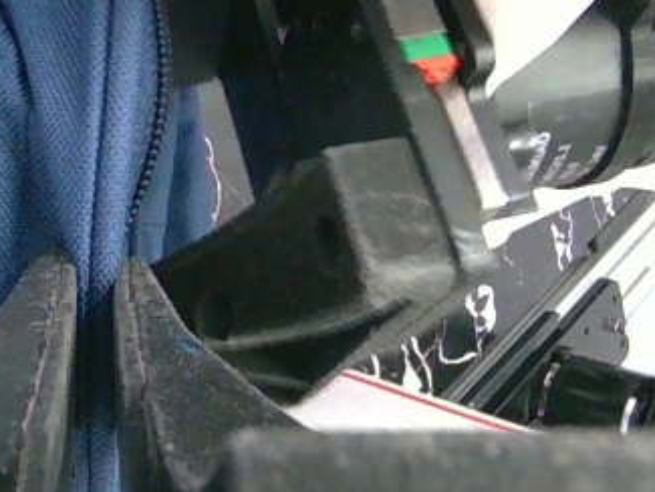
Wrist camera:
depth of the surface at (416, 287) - 0.122 m.
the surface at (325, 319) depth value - 0.132 m.
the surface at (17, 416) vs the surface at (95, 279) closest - The surface at (17, 416).
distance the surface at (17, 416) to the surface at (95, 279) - 0.059 m.
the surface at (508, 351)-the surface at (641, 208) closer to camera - The surface at (508, 351).
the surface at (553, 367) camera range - 0.646 m.
